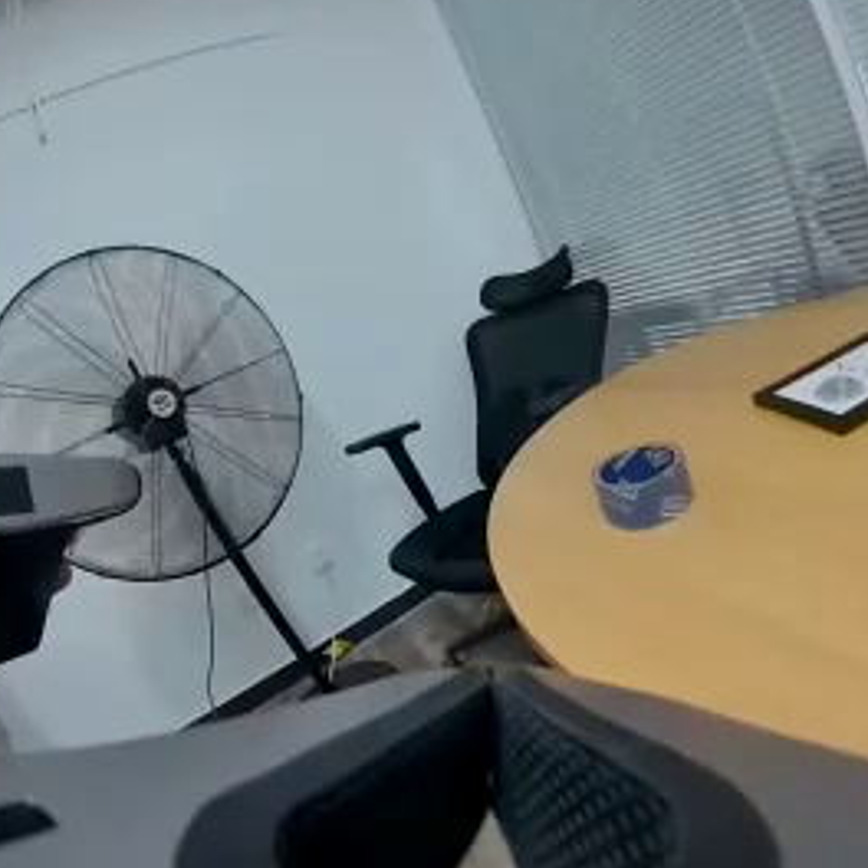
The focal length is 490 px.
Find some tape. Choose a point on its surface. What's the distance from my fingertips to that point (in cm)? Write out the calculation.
Where the fingertips would meet: at (458, 656), depth ≈ 10.7 cm
Tape: at (642, 481), depth ≈ 45.8 cm
Forward = object depth - fingertip depth = 45.8 - 10.7 = 35.1 cm
Right of the fingertips ≈ 15.3 cm
Down from the fingertips ≈ 0.2 cm
Total distance = sqrt(forward^2 + right^2 + down^2) = sqrt(35.1^2 + 15.3^2 + 0.2^2) = 38.3 cm
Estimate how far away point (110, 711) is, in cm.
124.3
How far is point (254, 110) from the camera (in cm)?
135.3
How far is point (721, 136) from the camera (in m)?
0.960
